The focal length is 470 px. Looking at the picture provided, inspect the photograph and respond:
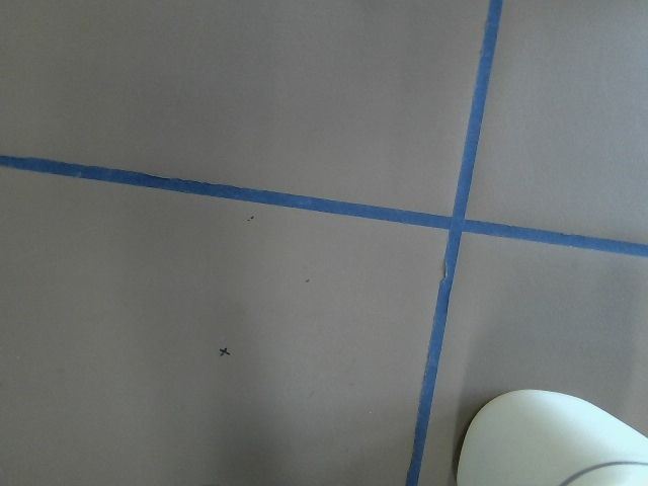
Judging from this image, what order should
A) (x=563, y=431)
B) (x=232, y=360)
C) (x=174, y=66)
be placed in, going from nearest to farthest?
1. (x=563, y=431)
2. (x=174, y=66)
3. (x=232, y=360)

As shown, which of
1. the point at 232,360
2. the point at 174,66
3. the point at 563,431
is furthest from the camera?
the point at 232,360

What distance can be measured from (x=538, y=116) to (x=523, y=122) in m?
0.012

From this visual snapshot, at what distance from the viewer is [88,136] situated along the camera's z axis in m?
0.342

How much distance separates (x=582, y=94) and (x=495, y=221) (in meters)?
0.118

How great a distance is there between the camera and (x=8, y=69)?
334 millimetres

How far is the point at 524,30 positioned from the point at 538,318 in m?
0.224

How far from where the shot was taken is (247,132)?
0.349 metres

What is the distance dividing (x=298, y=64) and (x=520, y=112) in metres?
0.174

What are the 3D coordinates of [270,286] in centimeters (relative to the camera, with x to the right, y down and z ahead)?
(-4.2, 3.5, 36.2)

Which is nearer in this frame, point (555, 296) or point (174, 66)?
point (174, 66)

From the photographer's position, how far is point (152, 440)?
0.369 meters

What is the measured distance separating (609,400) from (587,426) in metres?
0.105

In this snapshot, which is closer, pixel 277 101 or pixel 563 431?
pixel 563 431

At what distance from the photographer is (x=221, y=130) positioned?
1.140 feet

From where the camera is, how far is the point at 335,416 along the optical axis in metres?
0.376

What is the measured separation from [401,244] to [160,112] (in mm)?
206

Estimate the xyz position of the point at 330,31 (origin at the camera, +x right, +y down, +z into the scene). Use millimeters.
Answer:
(4, -154, 345)

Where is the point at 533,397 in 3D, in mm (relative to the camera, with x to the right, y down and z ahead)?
(159, 119, 358)

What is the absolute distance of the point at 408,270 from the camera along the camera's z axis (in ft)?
1.205

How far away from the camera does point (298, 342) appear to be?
1.208ft

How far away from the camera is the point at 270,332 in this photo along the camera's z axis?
0.366 meters

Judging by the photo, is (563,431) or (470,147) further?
(470,147)
